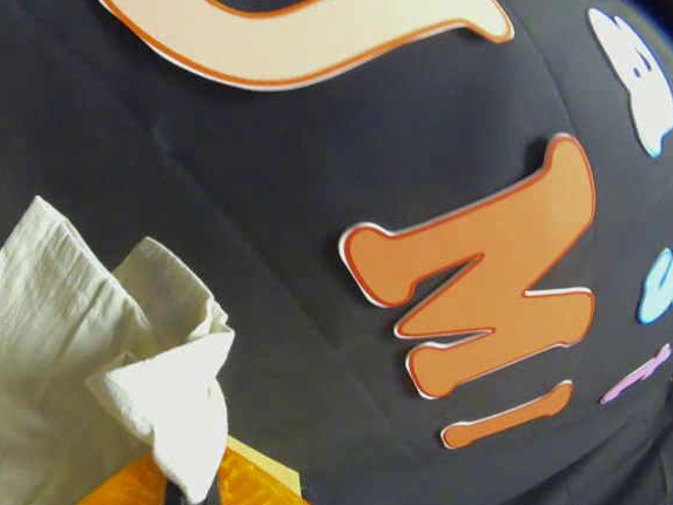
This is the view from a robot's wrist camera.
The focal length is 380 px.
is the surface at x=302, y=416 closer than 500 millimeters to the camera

No

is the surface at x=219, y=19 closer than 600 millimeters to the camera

Yes

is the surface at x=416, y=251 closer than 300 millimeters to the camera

No

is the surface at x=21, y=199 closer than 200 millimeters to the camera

No

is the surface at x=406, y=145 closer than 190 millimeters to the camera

No

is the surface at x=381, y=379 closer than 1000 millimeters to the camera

Yes

